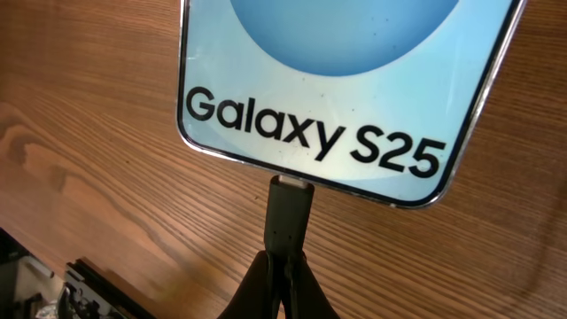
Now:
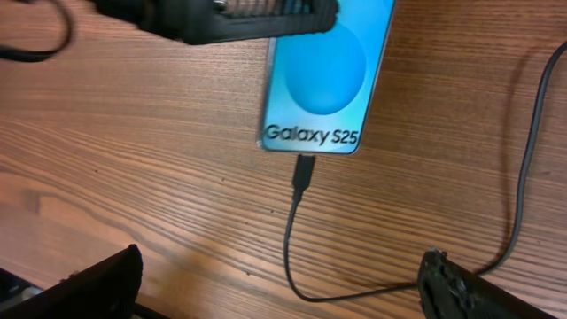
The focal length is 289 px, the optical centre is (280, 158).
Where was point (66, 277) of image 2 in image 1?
[73, 262]
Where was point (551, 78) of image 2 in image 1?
out of view
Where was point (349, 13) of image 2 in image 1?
moved
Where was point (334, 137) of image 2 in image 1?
moved
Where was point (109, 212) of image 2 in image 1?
[131, 205]
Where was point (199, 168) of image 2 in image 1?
[233, 181]
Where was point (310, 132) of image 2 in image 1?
moved
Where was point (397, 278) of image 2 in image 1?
out of view
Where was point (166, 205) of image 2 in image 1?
[190, 210]
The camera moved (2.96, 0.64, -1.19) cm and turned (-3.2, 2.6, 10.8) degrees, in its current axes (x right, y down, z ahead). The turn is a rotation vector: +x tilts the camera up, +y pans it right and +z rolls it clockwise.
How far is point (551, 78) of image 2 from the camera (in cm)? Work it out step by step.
Same point in image 1: out of view, so can't triangulate
Depth by eye ≈ 19.8 cm
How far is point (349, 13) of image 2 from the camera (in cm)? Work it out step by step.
Same point in image 1: it moved, so can't triangulate
Depth by eye ≈ 15.2 cm
